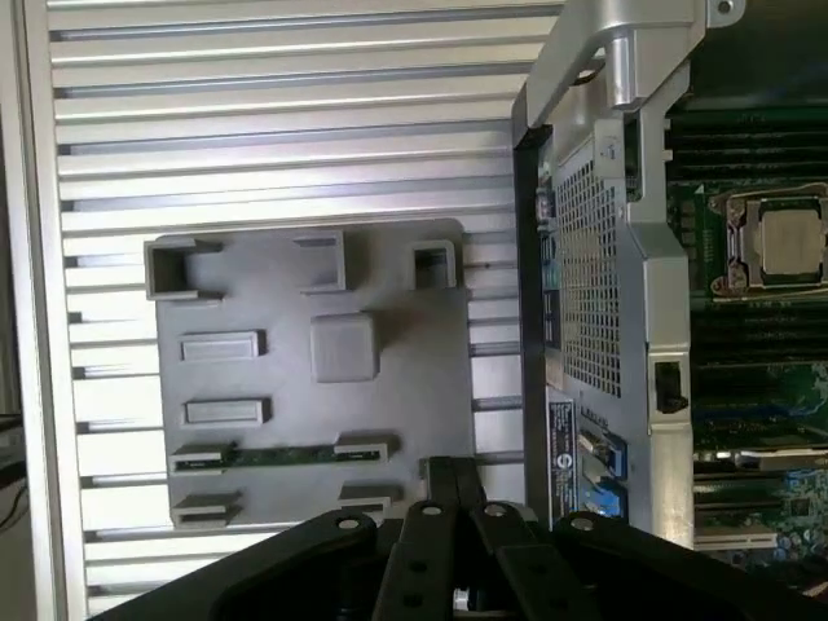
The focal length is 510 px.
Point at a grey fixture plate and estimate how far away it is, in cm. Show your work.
Pixel: (415, 401)
Opposite edges: (162, 383), (468, 363)
Span in pixels = sqrt((468 - 162)^2 + (383 - 363)^2) = 307 px
True span ≈ 21.6 cm
Distance from the camera = focal length * true span / span in pixels = 510 * 21.6 / 307 = 35.9 cm
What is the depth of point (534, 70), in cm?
28.5
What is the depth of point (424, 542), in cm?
9.4
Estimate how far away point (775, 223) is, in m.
0.335
